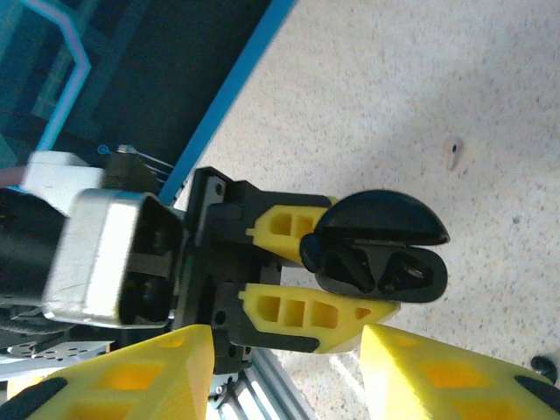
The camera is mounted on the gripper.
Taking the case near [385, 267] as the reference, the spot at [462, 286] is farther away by 17.9 cm.
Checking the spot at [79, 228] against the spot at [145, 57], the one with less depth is the spot at [79, 228].
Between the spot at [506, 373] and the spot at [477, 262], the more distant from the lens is the spot at [477, 262].
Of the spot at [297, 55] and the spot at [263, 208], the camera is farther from the spot at [297, 55].
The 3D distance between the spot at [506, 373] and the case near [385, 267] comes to 7.1 cm.
